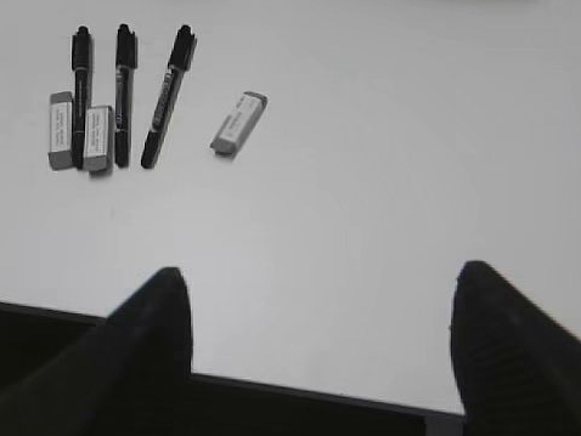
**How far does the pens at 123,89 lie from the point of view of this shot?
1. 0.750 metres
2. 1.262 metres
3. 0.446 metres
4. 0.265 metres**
3.

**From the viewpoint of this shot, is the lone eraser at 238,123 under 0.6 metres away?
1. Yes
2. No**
1.

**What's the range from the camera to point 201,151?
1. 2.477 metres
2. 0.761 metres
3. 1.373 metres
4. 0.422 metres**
4.

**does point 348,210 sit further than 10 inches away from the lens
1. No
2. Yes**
2.

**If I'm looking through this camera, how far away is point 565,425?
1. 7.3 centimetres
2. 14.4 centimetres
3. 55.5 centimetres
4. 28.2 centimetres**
1.

